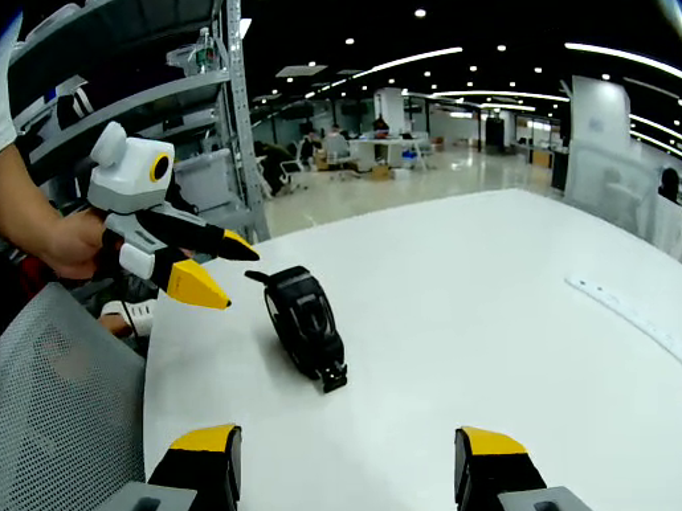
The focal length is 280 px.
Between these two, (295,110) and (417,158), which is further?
(295,110)

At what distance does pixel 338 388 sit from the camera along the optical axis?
230mm

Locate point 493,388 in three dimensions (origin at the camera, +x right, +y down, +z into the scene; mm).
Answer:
(133, 112, 198)

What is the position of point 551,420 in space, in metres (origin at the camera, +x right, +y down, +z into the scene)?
(0.173, 0.128, 0.150)

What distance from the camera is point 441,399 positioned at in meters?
0.20

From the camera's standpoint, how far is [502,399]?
0.18 meters

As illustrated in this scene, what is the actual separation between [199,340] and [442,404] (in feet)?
0.95

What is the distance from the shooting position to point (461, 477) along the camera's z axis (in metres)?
0.06

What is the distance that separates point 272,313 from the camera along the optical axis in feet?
0.91

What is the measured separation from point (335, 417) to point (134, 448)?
0.714ft

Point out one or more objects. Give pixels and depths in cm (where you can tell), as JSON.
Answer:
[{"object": "tape measure", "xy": [303, 323], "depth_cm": 23.5}, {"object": "mesh chair seat", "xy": [43, 417]}]

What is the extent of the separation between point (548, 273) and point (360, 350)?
32.1 cm

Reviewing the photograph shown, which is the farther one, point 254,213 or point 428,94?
point 428,94

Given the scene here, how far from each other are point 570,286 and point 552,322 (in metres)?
0.11

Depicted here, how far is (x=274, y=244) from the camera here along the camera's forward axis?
58.1 centimetres

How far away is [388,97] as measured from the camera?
17.133ft

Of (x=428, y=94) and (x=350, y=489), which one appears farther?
(x=428, y=94)

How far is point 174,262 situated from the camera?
0.572ft
